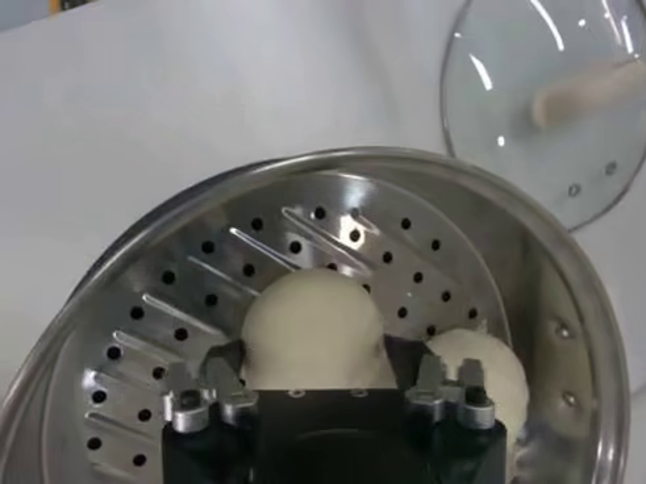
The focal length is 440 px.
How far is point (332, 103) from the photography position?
388mm

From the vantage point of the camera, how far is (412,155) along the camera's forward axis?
0.18 metres

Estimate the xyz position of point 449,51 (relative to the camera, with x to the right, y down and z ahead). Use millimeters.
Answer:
(120, -181, 423)

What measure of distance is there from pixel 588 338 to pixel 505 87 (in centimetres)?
30.1

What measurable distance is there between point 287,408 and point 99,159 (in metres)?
0.27

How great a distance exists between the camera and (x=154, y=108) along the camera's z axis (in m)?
0.34

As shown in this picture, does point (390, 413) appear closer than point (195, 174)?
Yes

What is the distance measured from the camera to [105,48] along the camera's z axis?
322mm

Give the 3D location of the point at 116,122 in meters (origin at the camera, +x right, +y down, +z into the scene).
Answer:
(-0.162, -0.093, 0.329)

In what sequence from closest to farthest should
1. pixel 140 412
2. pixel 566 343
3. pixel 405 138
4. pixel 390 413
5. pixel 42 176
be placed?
pixel 390 413, pixel 140 412, pixel 566 343, pixel 42 176, pixel 405 138

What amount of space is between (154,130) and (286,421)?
27.2 centimetres

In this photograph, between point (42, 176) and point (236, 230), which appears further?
point (42, 176)

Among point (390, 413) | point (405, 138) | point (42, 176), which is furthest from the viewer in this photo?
point (405, 138)

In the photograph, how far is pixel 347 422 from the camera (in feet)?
0.49

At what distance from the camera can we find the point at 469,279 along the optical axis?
27.9 centimetres

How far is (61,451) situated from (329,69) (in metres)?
0.34

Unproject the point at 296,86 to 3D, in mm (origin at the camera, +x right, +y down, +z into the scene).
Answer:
(-23, -134, 376)

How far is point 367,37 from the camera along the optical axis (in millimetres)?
393

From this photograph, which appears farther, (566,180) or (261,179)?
(566,180)

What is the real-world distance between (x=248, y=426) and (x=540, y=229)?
16.1cm

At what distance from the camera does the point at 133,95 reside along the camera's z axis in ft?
1.09

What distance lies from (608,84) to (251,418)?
46.3 cm

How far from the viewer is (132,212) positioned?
1.114 feet
